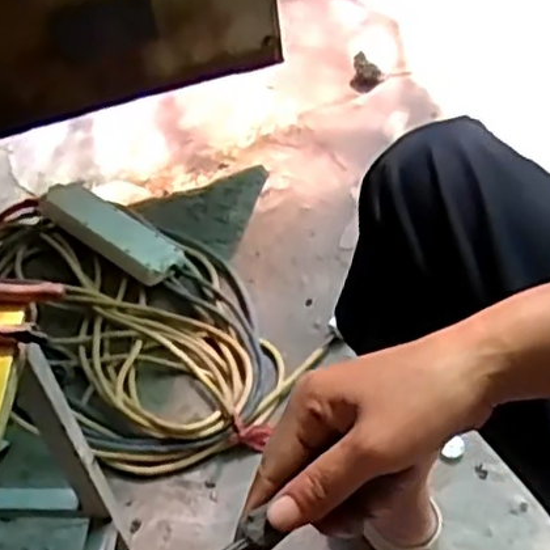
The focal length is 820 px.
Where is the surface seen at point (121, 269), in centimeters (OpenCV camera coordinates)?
(-21.6, -0.6, 117.1)

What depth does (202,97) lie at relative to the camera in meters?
1.452

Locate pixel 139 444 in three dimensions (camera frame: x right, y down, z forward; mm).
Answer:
(-167, 210, 1000)

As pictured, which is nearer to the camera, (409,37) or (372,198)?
(372,198)

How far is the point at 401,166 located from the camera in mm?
595

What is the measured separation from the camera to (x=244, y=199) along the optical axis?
1273 millimetres

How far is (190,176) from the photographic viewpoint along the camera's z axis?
4.413 ft

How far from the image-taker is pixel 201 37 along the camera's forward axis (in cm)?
116.8

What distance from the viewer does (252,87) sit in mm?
1460

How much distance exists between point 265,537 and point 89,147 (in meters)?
1.151

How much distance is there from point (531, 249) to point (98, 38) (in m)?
0.749

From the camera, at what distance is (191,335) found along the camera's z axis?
43.18 inches

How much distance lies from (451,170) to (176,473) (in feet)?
1.889

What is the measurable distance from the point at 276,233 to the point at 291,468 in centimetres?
85.4

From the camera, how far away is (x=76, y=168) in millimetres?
1427

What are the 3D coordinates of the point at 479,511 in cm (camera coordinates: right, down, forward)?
(23.7, 27.3, 91.3)

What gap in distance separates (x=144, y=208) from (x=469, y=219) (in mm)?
765

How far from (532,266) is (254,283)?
0.639m

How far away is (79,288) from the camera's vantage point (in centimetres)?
114.1
